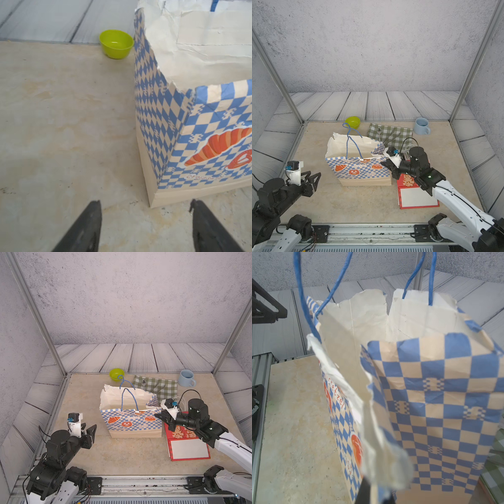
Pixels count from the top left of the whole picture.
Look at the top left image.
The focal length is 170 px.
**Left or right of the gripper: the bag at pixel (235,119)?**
Pretty sure it's right.

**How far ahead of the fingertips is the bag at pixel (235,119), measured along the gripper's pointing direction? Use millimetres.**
Roughly 61 millimetres ahead of the tips.

